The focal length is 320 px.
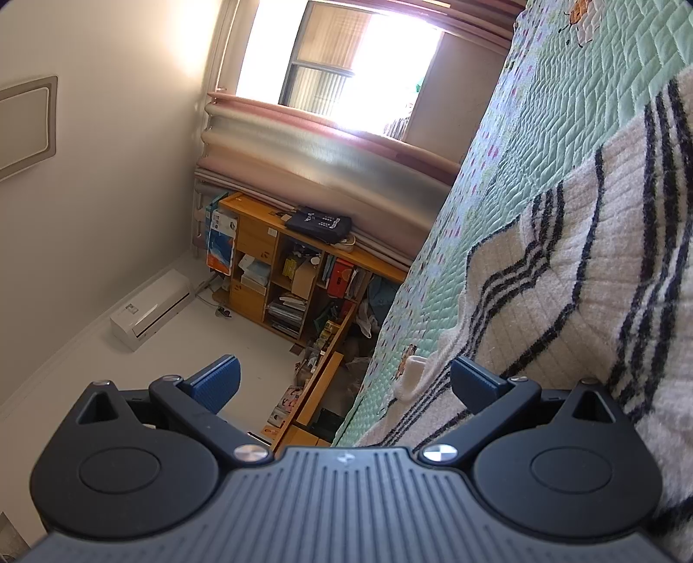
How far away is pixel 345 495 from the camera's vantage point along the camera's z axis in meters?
0.047

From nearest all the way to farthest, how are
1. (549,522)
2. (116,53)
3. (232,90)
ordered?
(549,522) → (116,53) → (232,90)

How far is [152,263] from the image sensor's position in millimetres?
2414

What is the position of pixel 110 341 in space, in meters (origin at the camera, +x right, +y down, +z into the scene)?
(-1.782, 0.461, 1.934)

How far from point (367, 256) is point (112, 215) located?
5.966 ft

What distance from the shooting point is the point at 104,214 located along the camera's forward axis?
1707 millimetres

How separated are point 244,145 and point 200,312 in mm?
1402

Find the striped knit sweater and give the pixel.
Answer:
(585, 269)

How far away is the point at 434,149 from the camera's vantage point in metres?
1.877

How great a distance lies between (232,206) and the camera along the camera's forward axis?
2190 millimetres

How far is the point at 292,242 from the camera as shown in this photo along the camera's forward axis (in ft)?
7.417

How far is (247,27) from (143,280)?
224.7 cm

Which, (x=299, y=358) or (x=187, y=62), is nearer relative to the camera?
(x=187, y=62)

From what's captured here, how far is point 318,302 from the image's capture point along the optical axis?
7.705 ft

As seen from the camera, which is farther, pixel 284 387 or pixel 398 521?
pixel 284 387

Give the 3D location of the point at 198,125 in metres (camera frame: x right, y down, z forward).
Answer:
(-1.200, -1.254, 2.209)

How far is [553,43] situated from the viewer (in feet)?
0.760

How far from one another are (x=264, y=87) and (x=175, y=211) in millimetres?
1323
